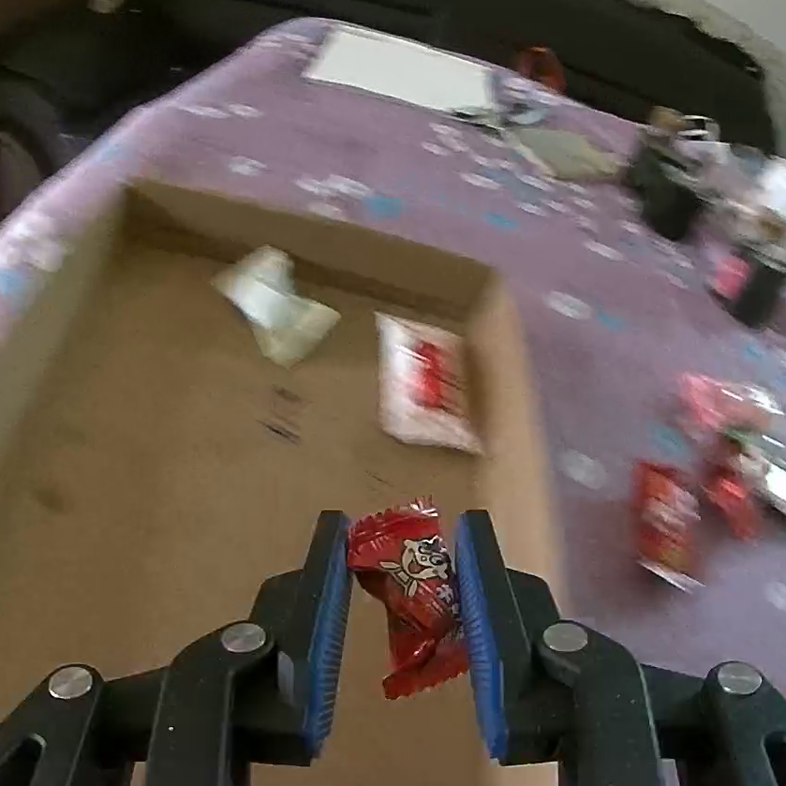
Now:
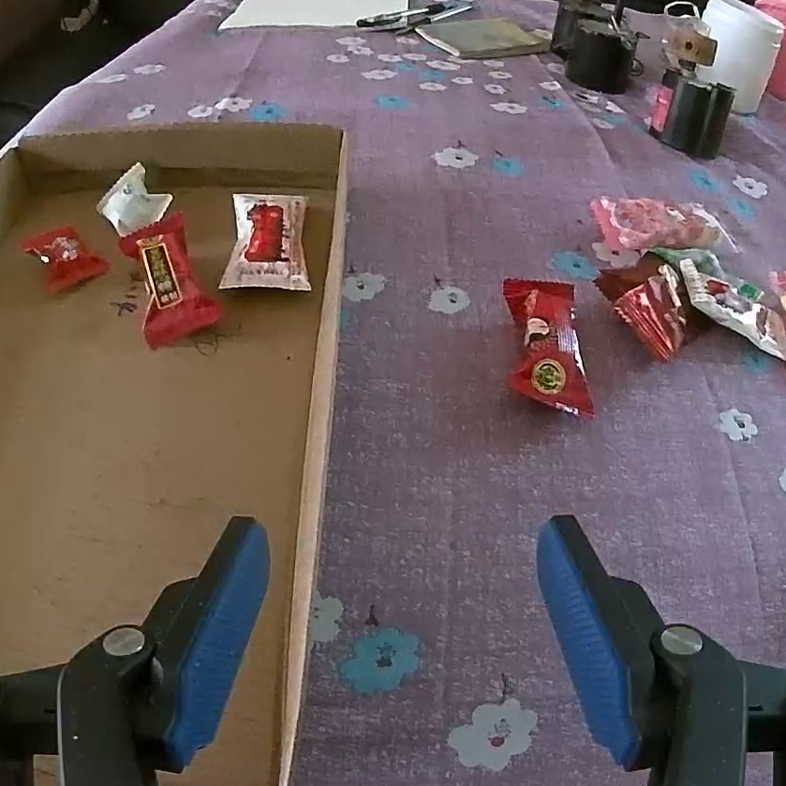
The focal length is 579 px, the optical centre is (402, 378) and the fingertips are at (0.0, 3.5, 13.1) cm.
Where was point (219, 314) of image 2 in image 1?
[381, 460]
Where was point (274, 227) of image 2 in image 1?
[439, 371]
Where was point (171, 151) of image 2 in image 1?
[310, 243]
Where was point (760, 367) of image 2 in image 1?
out of view
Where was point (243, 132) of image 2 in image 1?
[390, 245]
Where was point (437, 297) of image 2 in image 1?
[570, 463]
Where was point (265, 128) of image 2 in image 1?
[412, 246]
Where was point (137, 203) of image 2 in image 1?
[289, 306]
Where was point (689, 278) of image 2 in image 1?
[752, 461]
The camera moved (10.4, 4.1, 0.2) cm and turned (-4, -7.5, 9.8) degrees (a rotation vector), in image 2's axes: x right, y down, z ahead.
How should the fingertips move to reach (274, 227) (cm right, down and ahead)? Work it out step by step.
In image 1: (439, 371)
Lens distortion: small
Corrected for the turn = (439, 371) rotated by (4, 7.5, -9.8) degrees = (511, 317)
Shift in x = 511 - 274 = 237 px
Pixels from centre = 511 - 402 = 109 px
Depth = (focal length · move right - pixels from centre · move ahead) / shift = (579 · 10.4 - 109 · 0.2) / 237 = (6021.6 - 21.8) / 237 = 5999.8 / 237 = 25.3 cm
Right of the camera ≈ -5.8 cm
Down from the camera ≈ -6.9 cm
Offset = (right, down, depth) - fingertips = (-5.8, -6.9, 25.3) - (0.0, 3.5, 13.1) = (-5.8, -10.4, 12.2) cm
Between the fingers? no
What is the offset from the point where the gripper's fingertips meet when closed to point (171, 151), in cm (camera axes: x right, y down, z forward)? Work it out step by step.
In image 1: (310, 243)
Lens distortion: too large to triangulate
Depth ≈ 27.7 cm
Right of the camera ≈ -12.4 cm
Down from the camera ≈ -12.2 cm
Offset = (right, down, depth) - fingertips = (-12.4, -12.2, 27.7) - (0.0, 3.5, 13.1) = (-12.4, -15.7, 14.6) cm
Between the fingers? no
